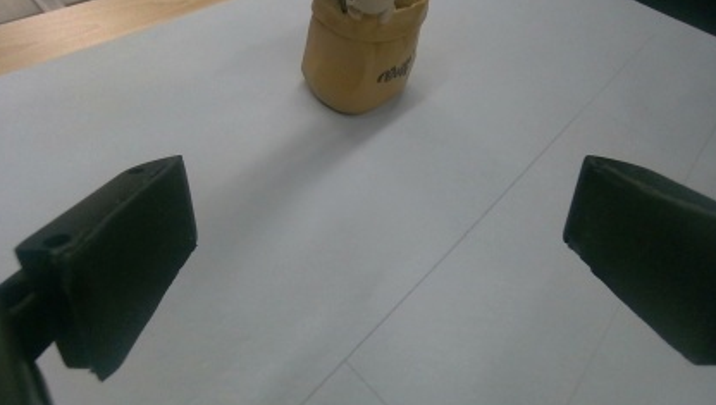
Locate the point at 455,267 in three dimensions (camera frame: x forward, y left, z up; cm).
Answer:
(22.0, -5.7, -3.8)

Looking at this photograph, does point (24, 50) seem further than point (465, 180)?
Yes

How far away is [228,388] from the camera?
6.66 inches

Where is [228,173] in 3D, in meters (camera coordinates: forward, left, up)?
(0.236, 0.082, 0.019)

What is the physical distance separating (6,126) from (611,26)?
551mm

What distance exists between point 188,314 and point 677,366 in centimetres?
26.2

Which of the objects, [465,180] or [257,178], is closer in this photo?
[257,178]

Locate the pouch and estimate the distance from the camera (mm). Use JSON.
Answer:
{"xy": [362, 56], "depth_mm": 238}

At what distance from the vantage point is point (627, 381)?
0.639 feet

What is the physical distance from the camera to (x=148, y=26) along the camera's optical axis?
0.341 m

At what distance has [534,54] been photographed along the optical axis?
0.359 m

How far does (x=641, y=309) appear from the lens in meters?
0.070

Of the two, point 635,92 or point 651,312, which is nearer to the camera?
point 651,312

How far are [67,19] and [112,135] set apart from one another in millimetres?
181

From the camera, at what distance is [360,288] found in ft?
0.674

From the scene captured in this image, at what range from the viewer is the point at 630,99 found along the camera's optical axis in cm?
33.9

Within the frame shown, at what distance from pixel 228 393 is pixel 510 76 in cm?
32.5

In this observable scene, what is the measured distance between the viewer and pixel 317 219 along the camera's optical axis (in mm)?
226
